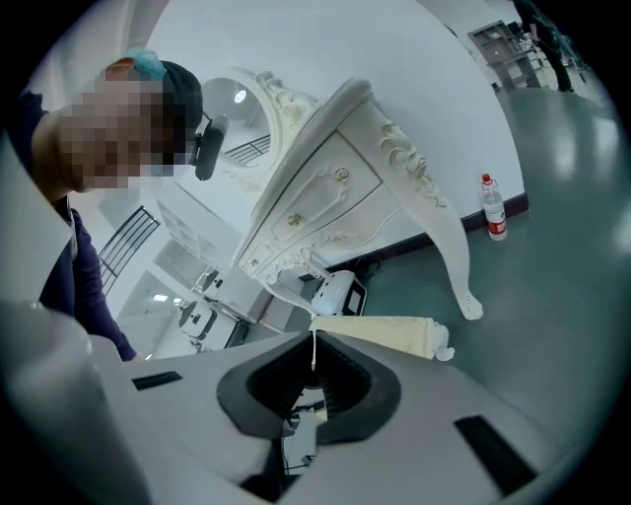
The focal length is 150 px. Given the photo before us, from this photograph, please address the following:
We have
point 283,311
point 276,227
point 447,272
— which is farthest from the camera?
point 283,311

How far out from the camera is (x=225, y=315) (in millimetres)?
2198

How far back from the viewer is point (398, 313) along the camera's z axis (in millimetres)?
671

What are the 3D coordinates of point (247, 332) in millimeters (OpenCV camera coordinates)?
(-1146, 1279, 2256)

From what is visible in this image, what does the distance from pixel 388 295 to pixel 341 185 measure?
0.724 metres

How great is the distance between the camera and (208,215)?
50.86 inches

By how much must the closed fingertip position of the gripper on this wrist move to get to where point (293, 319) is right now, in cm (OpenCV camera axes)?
(-21.4, 56.1, 131.4)

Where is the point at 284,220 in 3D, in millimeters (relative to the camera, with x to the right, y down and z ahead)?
(-84, -101, 392)

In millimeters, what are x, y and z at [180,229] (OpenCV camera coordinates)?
(-1502, -317, 1319)

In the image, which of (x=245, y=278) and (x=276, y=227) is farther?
(x=245, y=278)

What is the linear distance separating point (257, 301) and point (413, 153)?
1348 mm

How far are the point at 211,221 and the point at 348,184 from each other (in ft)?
5.061

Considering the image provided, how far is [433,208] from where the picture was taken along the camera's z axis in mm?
220

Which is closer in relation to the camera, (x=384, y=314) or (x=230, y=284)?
(x=384, y=314)

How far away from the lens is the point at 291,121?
1.590 ft

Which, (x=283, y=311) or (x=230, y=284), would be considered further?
(x=283, y=311)

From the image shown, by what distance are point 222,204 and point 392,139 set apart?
139.8 cm

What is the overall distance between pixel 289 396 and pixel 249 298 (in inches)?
54.58

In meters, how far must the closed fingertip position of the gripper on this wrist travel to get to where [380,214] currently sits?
0.260

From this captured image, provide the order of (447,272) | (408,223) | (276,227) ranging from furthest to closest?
(408,223) > (447,272) > (276,227)

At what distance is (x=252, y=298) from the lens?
1.308 meters

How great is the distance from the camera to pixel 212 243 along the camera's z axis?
4.184 feet

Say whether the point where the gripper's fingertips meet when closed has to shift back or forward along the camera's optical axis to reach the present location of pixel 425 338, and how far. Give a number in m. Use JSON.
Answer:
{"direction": "forward", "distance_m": 0.101}

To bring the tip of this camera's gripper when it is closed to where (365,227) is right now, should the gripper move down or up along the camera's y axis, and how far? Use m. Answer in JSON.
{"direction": "up", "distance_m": 0.117}

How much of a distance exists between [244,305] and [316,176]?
1.334 metres

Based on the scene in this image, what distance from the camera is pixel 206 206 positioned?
1272 mm

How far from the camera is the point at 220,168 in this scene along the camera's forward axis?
0.769 metres
